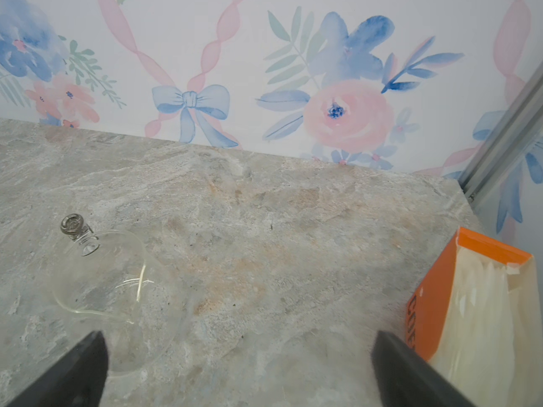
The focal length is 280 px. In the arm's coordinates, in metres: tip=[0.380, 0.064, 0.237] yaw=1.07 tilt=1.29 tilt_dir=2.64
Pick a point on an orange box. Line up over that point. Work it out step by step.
Orange box: pixel (434, 296)
Where the gripper would land: below the image
Offset right in the image ≈ 0.185 m
Offset up in the image ≈ 0.090 m
Image right, in the arm's axes = (cos(yaw), sin(yaw)) = (cos(1.07), sin(1.07)) = (0.480, 0.877)
Image up, in the arm's axes = (-sin(yaw), cos(yaw)) = (-0.877, 0.480)
Move = offset right · image right + offset up · image up = 0.185 · (0.480, 0.877) + 0.090 · (-0.877, 0.480) = (0.010, 0.205) m
New position = tip + move = (0.380, 0.064) + (0.010, 0.205) = (0.390, 0.269) m
Distance to move = √(0.010² + 0.205²) = 0.205 m
Already lined up (within 0.02 m)? 0.205 ≥ 0.02, so no
